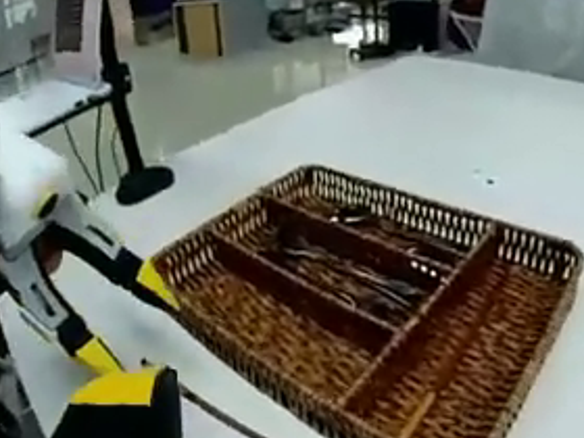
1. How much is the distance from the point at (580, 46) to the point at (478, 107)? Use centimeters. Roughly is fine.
42 centimeters or so.
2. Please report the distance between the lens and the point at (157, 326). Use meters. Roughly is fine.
That's 0.42 meters.
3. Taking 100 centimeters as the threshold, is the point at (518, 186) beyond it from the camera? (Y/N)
N
